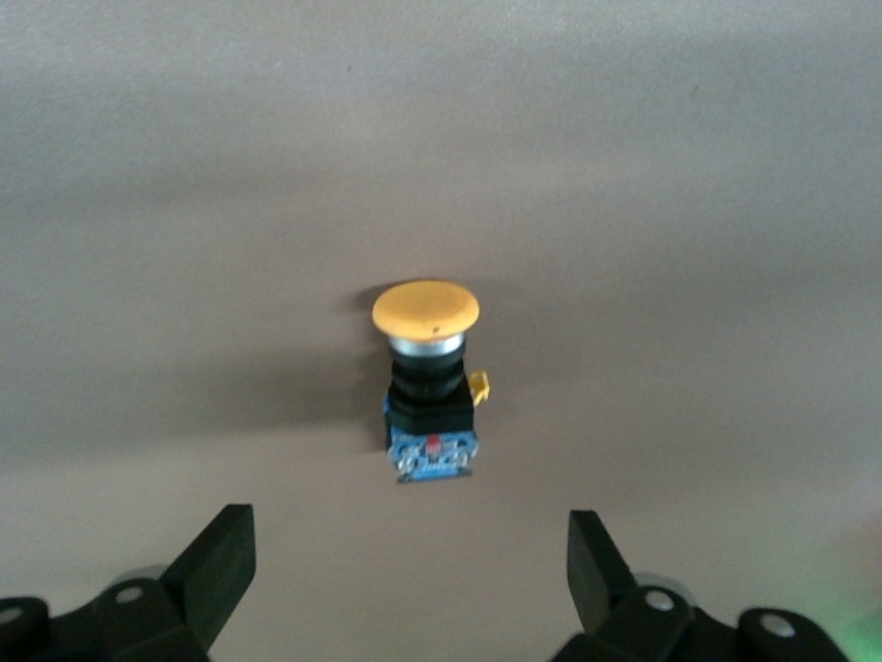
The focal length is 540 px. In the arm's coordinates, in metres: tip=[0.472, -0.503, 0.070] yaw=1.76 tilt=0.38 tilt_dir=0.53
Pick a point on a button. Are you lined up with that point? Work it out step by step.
Button: at (429, 374)
Spot straight below the gripper: (400, 437)
Error right in the picture ≈ 0.012 m
Error up in the picture ≈ 0.027 m
Picture right, in the arm's axes = (cos(yaw), sin(yaw)) = (cos(1.76), sin(1.76)) = (-0.188, 0.982)
Picture up, in the arm's axes = (-sin(yaw), cos(yaw)) = (-0.982, -0.188)
Move = error right × picture right + error up × picture up = 0.012 × (-0.188, 0.982) + 0.027 × (-0.982, -0.188) = (-0.029, 0.007) m
New position = tip + move = (0.472, -0.503) + (-0.029, 0.007) = (0.443, -0.496) m
Distance to move = √((-0.029)² + 0.007²) = 0.030 m
Lined up (within 0.02 m)? 0.030 ≥ 0.02, so no
